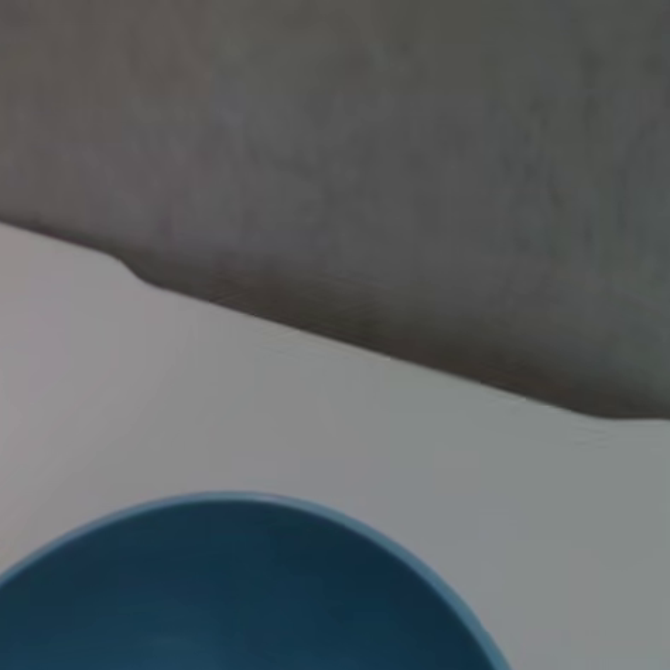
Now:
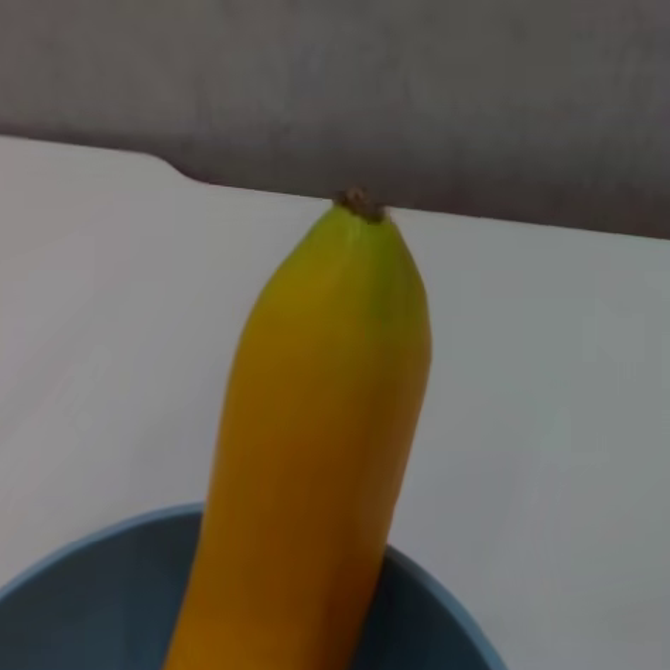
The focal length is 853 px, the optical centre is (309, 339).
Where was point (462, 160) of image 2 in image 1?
[374, 301]
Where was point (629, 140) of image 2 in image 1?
[505, 307]
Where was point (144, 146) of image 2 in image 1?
[106, 247]
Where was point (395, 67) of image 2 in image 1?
[331, 217]
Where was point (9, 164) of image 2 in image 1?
out of view
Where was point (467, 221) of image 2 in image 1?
[371, 350]
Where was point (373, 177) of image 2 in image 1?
[299, 304]
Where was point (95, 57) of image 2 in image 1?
[81, 166]
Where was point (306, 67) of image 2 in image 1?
[259, 205]
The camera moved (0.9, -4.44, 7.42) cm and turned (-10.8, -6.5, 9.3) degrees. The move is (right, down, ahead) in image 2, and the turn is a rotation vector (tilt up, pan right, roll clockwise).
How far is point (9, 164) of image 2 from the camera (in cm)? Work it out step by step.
Match in image 1: out of view, so can't triangulate
Depth by eye ≈ 58.3 cm
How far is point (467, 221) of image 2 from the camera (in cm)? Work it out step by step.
Match in image 1: (371, 350)
Lens distortion: small
With the camera's turn undone = (371, 350) rotated by (10.8, 6.5, -9.3) degrees = (459, 168)
Disparity in y = 168 - 221 = -53 px
Pixels from centre = 168 - 339 = -171 px
Depth = (focal length × move down - pixels from centre × move ahead) / disparity = (853 × (-4.44) - (-171) × 7.42) / (-53) = (-3787.32 - (-1268.82)) / (-53) = -2518.5 / (-53) = 47.5 cm
